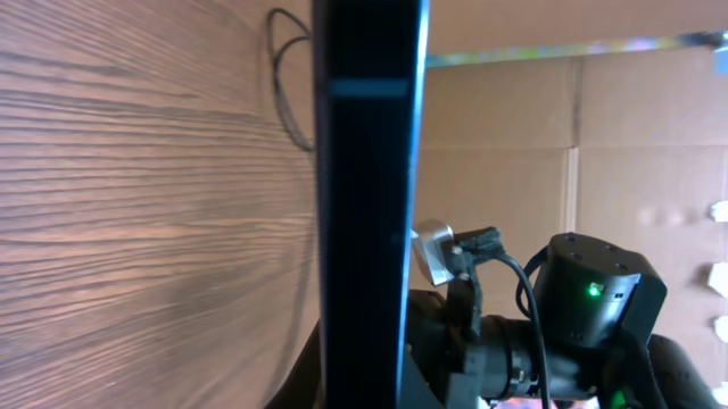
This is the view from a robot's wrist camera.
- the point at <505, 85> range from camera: 0.91 meters
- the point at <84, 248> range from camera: 0.25 meters
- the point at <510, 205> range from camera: 0.90 meters
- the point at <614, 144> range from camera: 0.83 meters
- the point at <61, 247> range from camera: 0.24 meters
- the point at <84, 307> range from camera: 0.25 meters
